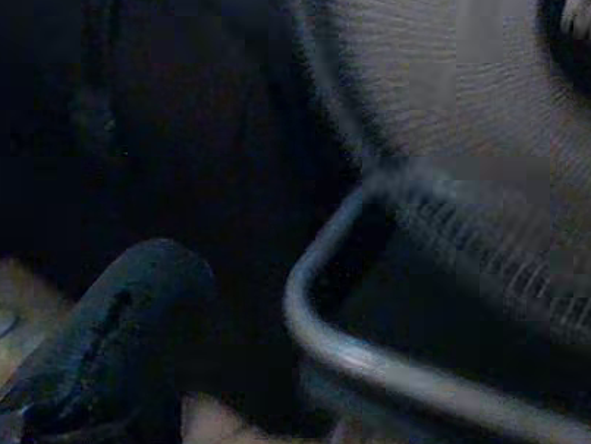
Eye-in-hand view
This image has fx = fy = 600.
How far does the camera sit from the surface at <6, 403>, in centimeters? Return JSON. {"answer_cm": 6.5}
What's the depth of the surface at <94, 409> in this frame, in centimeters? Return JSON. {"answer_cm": 6.6}
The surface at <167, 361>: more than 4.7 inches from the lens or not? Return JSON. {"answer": false}
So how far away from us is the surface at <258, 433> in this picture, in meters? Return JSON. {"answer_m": 0.828}
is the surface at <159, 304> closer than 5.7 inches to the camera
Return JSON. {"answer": true}
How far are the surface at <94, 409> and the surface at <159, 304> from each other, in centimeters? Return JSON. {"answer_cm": 2.0}
